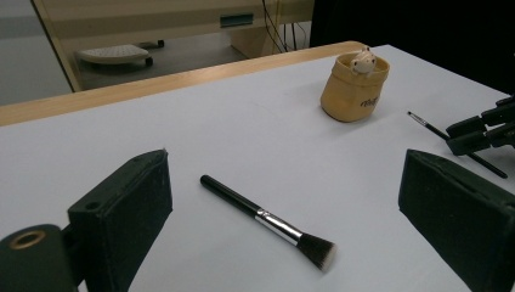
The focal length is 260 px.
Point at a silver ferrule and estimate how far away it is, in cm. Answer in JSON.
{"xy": [290, 234], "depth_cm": 23.3}
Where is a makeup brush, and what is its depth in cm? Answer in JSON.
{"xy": [317, 248], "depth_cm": 22.1}
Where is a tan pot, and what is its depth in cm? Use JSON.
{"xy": [349, 100], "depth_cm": 36.3}
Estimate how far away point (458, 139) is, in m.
0.334
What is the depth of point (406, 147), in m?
0.352
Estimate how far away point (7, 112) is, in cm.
38.3
